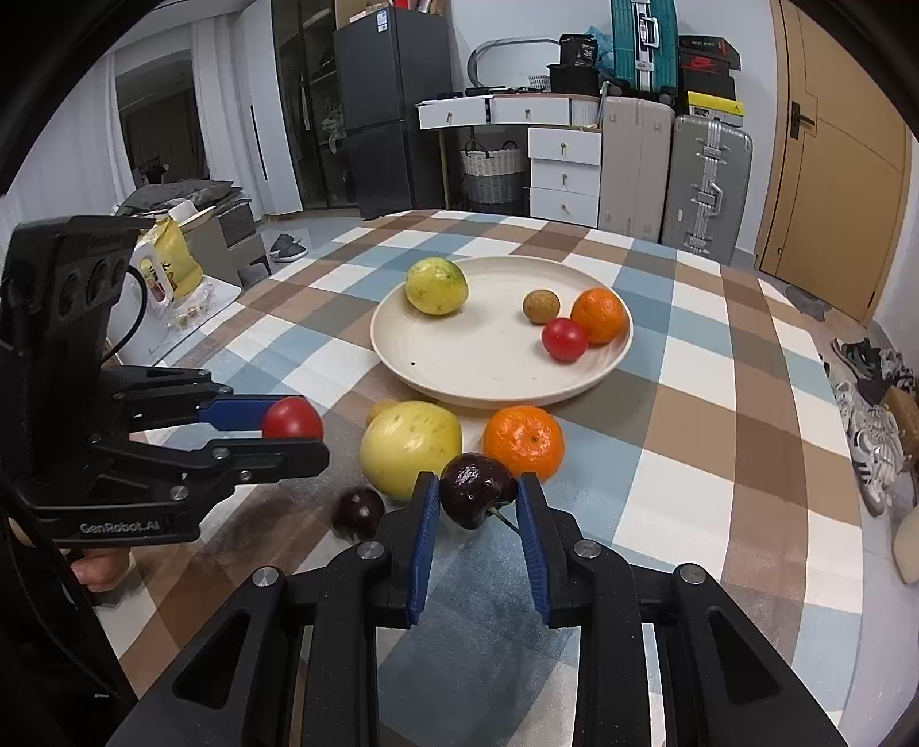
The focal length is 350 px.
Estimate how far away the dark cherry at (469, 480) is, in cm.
11.8
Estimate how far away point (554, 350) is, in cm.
22.9
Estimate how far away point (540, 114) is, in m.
1.136
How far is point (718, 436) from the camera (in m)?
0.184
